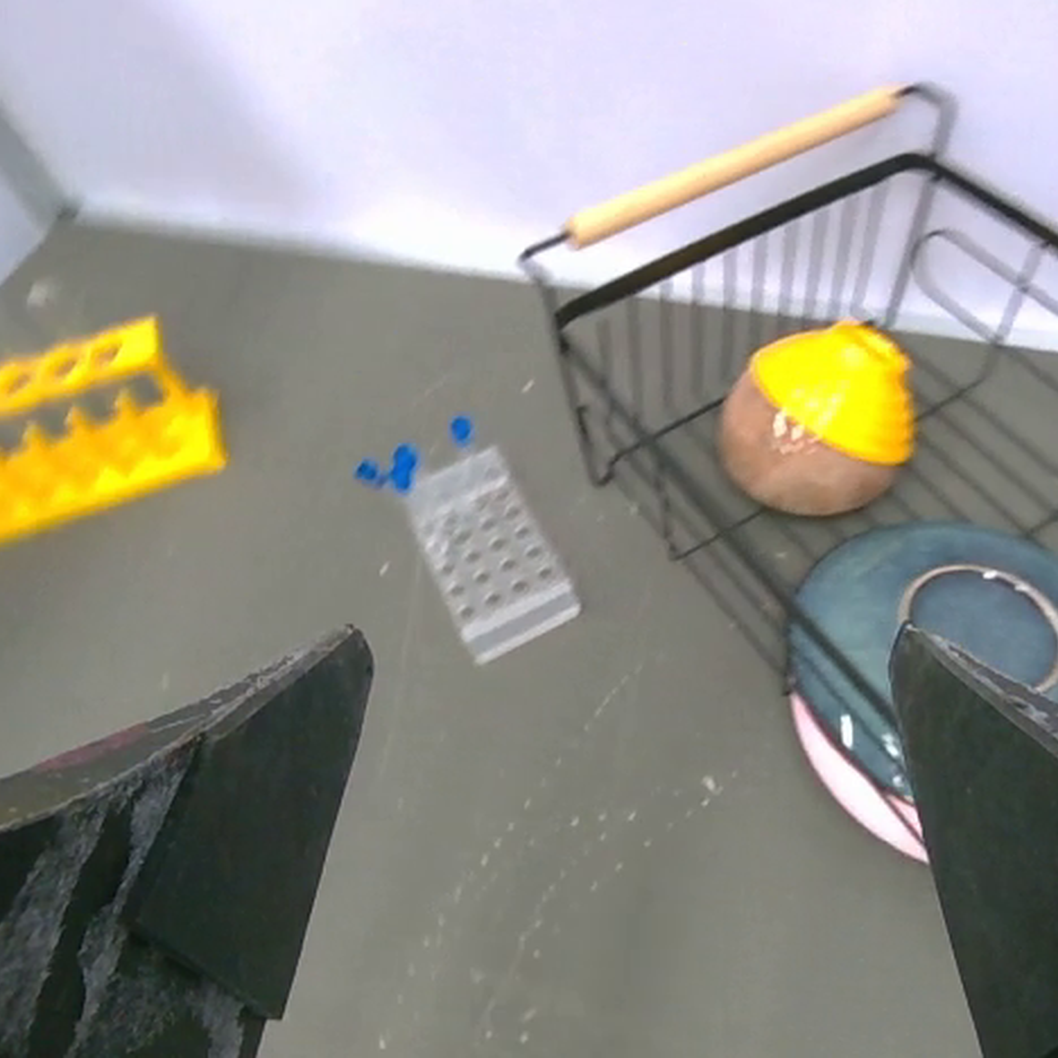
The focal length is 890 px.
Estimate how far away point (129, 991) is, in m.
0.080
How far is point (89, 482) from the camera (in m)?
0.674
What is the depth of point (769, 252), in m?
0.720
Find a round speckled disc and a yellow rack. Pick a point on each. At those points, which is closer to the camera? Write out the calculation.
Round speckled disc: at (1036, 618), depth ~ 50.2 cm
Yellow rack: at (10, 493), depth ~ 67.3 cm
Depths: 50.2 < 67.3
Closer: round speckled disc
